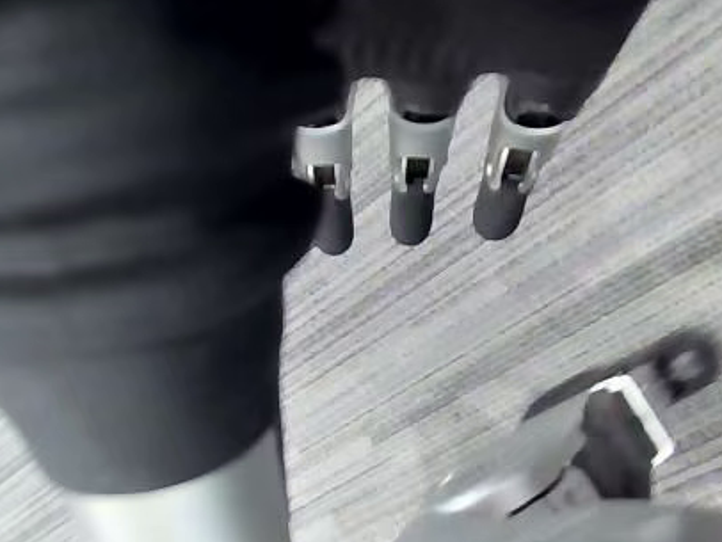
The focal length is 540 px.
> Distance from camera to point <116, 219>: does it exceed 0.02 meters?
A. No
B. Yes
B
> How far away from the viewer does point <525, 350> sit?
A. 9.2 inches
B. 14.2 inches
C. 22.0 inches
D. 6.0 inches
C
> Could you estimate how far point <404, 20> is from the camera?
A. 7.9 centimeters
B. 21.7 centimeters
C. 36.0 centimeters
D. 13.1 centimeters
A
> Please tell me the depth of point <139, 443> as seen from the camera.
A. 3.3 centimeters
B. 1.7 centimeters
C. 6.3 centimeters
C
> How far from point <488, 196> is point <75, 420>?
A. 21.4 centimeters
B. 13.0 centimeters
B
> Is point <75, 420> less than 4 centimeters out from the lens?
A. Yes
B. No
B
